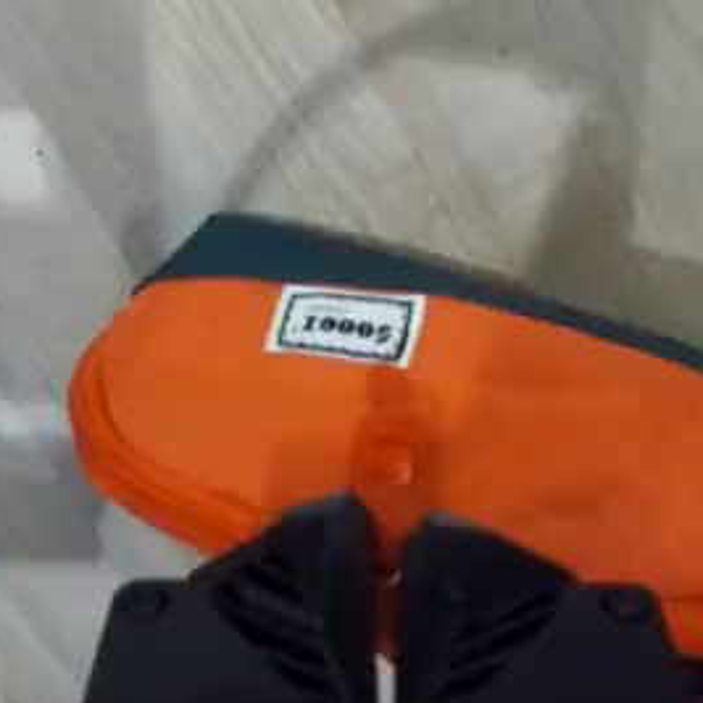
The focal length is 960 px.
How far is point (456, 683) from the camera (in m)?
0.128
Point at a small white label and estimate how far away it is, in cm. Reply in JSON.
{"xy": [346, 325], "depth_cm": 23.8}
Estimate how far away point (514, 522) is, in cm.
21.6
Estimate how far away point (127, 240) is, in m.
0.284
